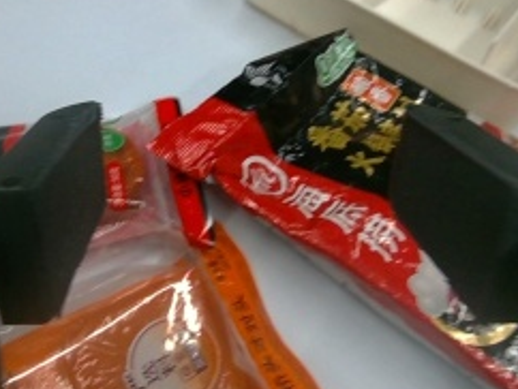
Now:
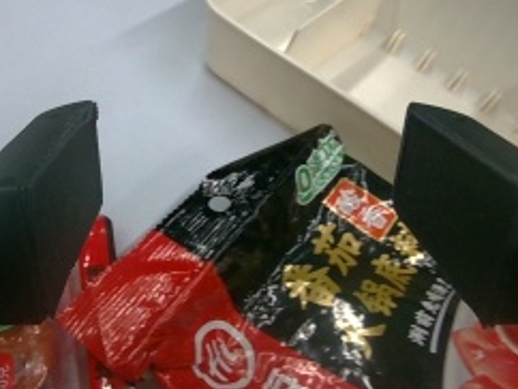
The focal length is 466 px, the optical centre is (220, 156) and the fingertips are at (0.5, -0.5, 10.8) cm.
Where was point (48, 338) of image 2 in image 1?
[140, 160]
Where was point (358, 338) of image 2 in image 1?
[363, 165]
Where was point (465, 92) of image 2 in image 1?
[470, 13]
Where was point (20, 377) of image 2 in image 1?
[127, 183]
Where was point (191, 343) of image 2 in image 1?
[240, 166]
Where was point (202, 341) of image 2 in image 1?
[247, 167]
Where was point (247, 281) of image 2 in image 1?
[280, 132]
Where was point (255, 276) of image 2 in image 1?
[287, 130]
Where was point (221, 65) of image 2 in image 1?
out of view
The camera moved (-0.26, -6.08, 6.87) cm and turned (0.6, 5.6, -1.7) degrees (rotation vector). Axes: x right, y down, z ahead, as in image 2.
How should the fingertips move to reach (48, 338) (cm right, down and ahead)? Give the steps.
In image 1: (140, 160)
Lens distortion: small
Corrected for the turn = (140, 160) rotated by (-0.6, -5.6, 1.7) degrees = (92, 162)
Shift in y = 162 - 338 = -176 px
Pixels from centre = 162 - 156 = 6 px
Depth = (focal length * move down - pixels from centre * move ahead) / shift = (466 * (-6.08) - 6 * 6.87) / (-176) = (-2833.28 - 41.22) / (-176) = -2874.5 / (-176) = 16.3 cm
Right of the camera = (x - centre x) * depth / focal length = (48 - 220) * 16.3 / 466 = -6.0 cm
Down from the camera = (y - centre y) * depth / focal length = (338 - 156) * 16.3 / 466 = 6.4 cm
Offset = (right, down, depth) - fingertips = (-6.0, 6.4, 16.3) - (0.5, -0.5, 10.8) = (-6.5, 6.9, 5.5) cm
Between the fingers? no
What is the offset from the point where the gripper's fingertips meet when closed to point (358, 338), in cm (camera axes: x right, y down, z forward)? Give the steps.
In image 1: (363, 165)
Lens distortion: small
Corrected for the turn = (363, 165) rotated by (-0.6, -5.6, 1.7) degrees = (314, 173)
Shift in y = 173 - 338 = -165 px
Pixels from centre = 173 - 156 = 17 px
Depth = (focal length * move down - pixels from centre * move ahead) / shift = (466 * (-6.08) - 17 * 6.87) / (-165) = (-2833.28 - 116.79) / (-165) = -2950.07 / (-165) = 17.9 cm
Right of the camera = (x - centre x) * depth / focal length = (358 - 220) * 17.9 / 466 = 5.3 cm
Down from the camera = (y - centre y) * depth / focal length = (338 - 156) * 17.9 / 466 = 7.0 cm
Offset = (right, down, depth) - fingertips = (5.3, 7.0, 17.9) - (0.5, -0.5, 10.8) = (4.8, 7.5, 7.1) cm
Between the fingers? no
